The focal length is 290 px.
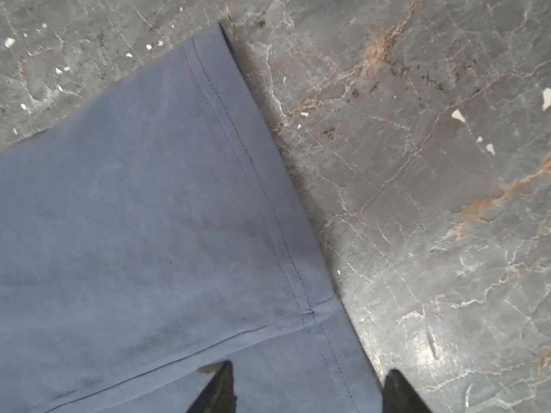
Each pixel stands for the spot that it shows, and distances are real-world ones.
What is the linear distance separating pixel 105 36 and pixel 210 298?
16.3cm

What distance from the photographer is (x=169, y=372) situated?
0.618 ft

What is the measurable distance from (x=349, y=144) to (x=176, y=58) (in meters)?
0.114

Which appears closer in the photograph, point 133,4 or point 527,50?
point 527,50

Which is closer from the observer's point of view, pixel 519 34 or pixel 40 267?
pixel 519 34

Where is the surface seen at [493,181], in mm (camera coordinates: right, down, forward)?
(122, -13, 150)

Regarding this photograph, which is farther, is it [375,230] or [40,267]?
[40,267]

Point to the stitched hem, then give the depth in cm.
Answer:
(271, 205), 17.5 cm

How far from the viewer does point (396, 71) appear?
0.160 meters

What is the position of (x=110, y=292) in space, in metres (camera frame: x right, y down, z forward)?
(-0.100, 0.050, 0.195)

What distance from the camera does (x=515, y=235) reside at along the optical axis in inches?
5.83

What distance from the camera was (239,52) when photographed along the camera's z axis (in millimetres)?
179

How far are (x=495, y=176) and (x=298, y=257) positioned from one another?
0.390 ft

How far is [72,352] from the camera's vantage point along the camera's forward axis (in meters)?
0.201

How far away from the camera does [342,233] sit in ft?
0.550

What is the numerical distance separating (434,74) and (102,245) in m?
0.218

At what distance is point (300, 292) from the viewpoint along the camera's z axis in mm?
172

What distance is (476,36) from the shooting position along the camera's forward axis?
15.1cm
